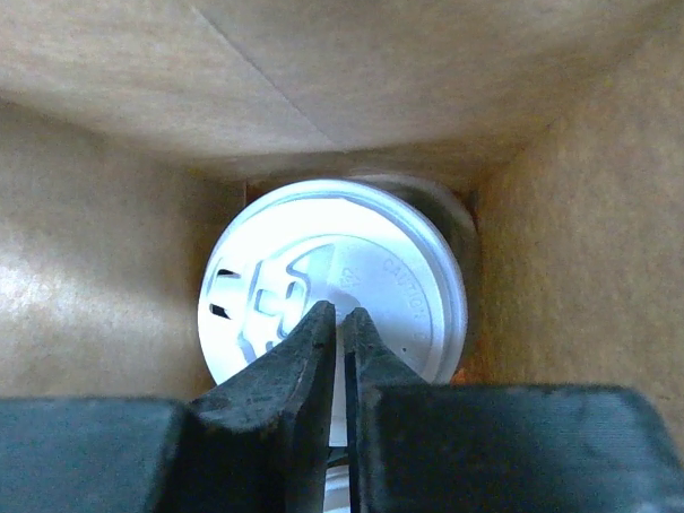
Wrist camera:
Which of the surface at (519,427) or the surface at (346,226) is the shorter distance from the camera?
the surface at (519,427)
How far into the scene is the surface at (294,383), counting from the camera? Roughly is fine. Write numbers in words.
nine centimetres
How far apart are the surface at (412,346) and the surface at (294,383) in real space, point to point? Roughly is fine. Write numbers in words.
eight centimetres
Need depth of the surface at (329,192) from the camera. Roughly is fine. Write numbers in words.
sixteen centimetres
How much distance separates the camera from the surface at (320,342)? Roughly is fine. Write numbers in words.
eleven centimetres
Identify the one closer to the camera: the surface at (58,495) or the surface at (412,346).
the surface at (58,495)
